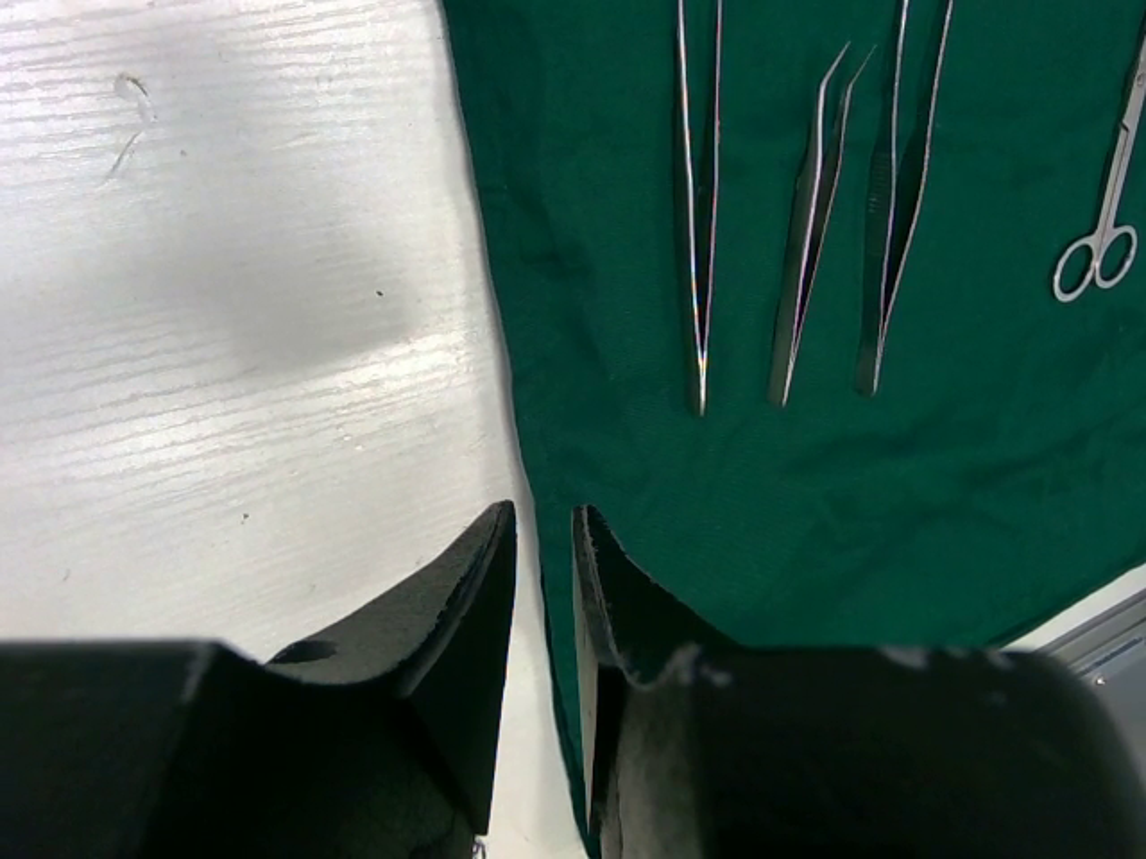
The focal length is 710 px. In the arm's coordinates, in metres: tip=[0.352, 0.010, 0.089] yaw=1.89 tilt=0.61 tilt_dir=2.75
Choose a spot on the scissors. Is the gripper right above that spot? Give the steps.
Scissors: at (1107, 231)
Going straight down, the gripper lands at: (452, 398)
Error right in the picture ~ 0.297 m
Error up in the picture ~ 0.034 m
Picture right, in the arm's axes = (cos(yaw), sin(yaw)) = (cos(1.89), sin(1.89)) = (-0.314, 0.949)
Picture up, in the arm's axes = (-sin(yaw), cos(yaw)) = (-0.949, -0.314)
Move = error right * picture right + error up * picture up = 0.297 * (-0.314, 0.949) + 0.034 * (-0.949, -0.314) = (-0.126, 0.271) m
New position = tip + move = (0.352, 0.010) + (-0.126, 0.271) = (0.226, 0.281) m
Distance to move = sqrt((-0.126)**2 + 0.271**2) = 0.299 m
Lined up (within 0.02 m)? 0.299 >= 0.02, so no
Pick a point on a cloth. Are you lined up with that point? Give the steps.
Cloth: at (949, 509)
Going straight down, the gripper lands at: (452, 398)
Error right in the picture ~ 0.238 m
Error up in the picture ~ -0.093 m
Picture right, in the arm's axes = (cos(yaw), sin(yaw)) = (cos(1.89), sin(1.89)) = (-0.314, 0.949)
Picture up, in the arm's axes = (-sin(yaw), cos(yaw)) = (-0.949, -0.314)
Move = error right * picture right + error up * picture up = 0.238 * (-0.314, 0.949) + (-0.093) * (-0.949, -0.314) = (0.014, 0.255) m
New position = tip + move = (0.352, 0.010) + (0.014, 0.255) = (0.366, 0.265) m
Distance to move = sqrt(0.014**2 + 0.255**2) = 0.255 m
Lined up (within 0.02 m)? 0.255 >= 0.02, so no
